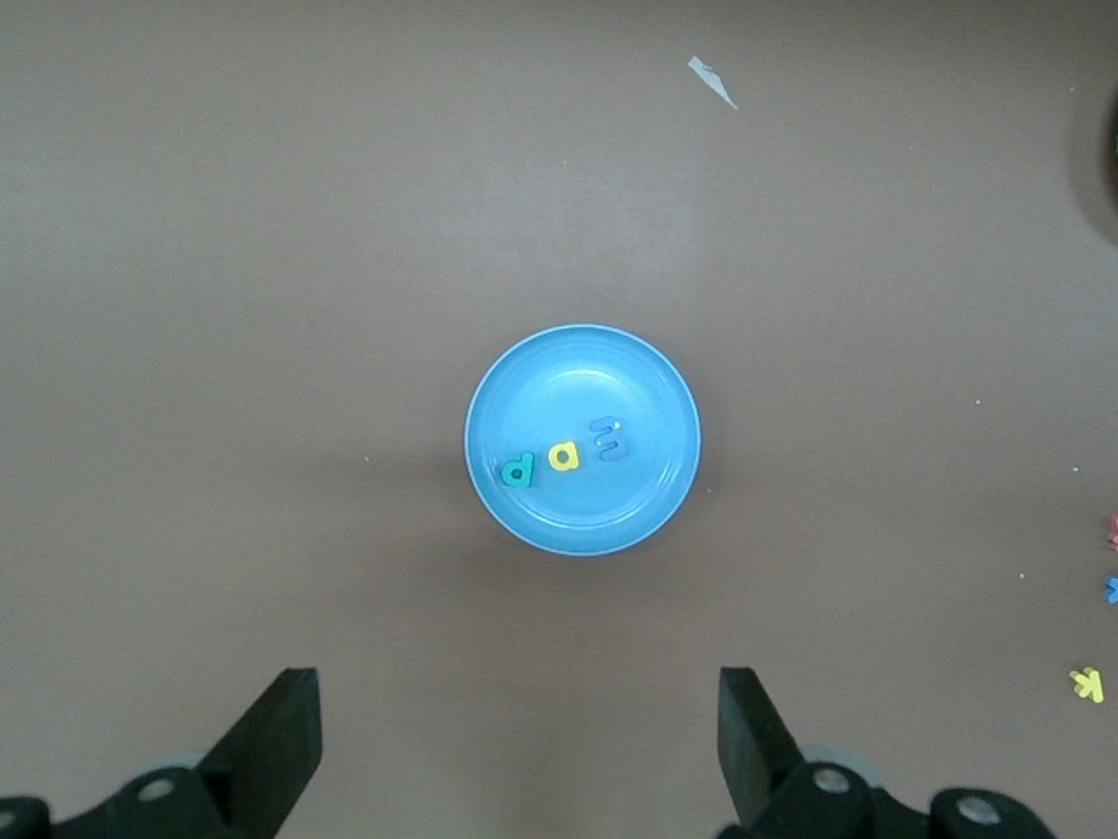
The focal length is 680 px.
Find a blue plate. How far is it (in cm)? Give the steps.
Position in the image: (584, 436)
Endpoints: (500, 357), (664, 521)
Size in the image = sqrt((664 - 500)**2 + (521 - 357)**2) = 232 px
Real size ~ 19.7 cm
Depth = focal length * real size / size in the image = 680 * 19.7 / 232 = 57.7 cm
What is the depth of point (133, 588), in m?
0.612
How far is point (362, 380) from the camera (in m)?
0.585
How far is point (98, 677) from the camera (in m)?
0.624
